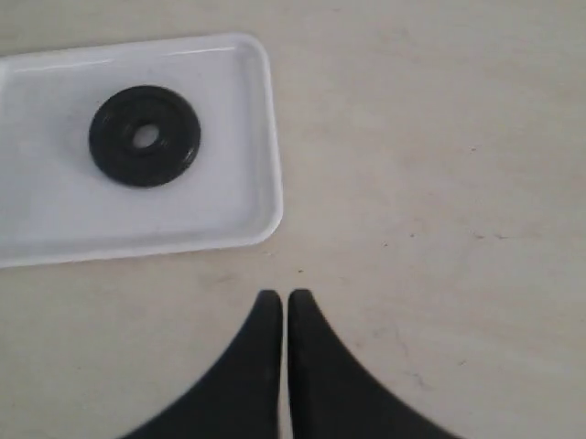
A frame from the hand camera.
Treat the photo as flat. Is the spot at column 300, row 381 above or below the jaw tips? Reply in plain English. In the photo, the spot at column 300, row 381 is below the jaw tips.
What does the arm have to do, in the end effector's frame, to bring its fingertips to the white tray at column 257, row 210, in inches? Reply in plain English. In the end effector's own frame, reaching the white tray at column 257, row 210 takes a move of 0.9 in to the left, 2.4 in down and 9.2 in forward.
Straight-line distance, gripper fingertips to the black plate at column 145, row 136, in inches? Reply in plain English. The Euclidean distance from the gripper fingertips to the black plate at column 145, row 136 is 11.9 in.
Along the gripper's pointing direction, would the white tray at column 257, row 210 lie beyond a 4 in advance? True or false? true
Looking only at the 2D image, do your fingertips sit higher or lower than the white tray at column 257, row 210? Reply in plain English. The fingertips are lower in the 2D image.
